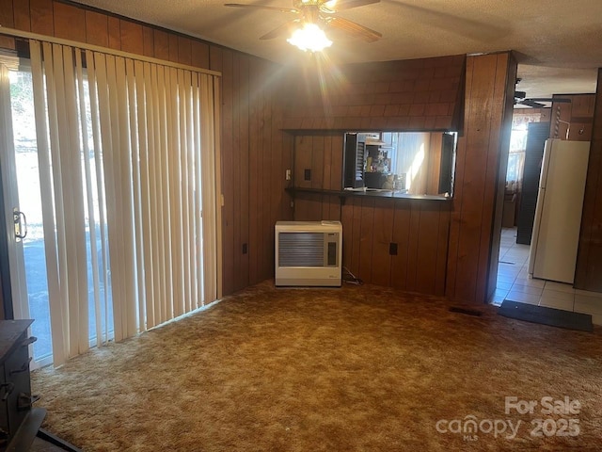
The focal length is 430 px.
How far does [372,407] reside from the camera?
8.00 ft

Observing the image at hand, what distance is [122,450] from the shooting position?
206 centimetres

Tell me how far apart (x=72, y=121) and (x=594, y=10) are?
11.0 ft

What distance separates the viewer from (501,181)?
414 cm

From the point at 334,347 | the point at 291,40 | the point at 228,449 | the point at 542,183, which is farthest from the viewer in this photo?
the point at 542,183

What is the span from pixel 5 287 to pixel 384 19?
2.94m

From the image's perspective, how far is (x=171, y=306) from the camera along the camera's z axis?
357 cm

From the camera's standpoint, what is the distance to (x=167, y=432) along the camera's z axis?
220 centimetres

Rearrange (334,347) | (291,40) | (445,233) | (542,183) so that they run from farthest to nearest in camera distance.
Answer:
(542,183) > (445,233) > (334,347) > (291,40)

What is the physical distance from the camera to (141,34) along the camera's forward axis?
10.3ft

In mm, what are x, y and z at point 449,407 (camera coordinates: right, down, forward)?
(848, 1037, 2451)

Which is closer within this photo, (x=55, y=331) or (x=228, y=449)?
(x=228, y=449)

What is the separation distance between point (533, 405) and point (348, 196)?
8.96 ft

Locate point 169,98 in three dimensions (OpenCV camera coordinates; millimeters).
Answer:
(-1018, -989, 3322)

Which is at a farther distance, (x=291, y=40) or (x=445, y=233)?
(x=445, y=233)

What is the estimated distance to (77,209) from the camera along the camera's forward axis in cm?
279

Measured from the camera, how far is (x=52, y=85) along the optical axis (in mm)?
2588

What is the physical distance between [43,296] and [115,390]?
32.9 inches

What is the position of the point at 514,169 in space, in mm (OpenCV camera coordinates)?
(4207, -1105, 8453)

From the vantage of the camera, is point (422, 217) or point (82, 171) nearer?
point (82, 171)

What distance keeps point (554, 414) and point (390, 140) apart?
11.7ft

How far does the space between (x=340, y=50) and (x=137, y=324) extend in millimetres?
2896

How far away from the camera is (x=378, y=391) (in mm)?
2596
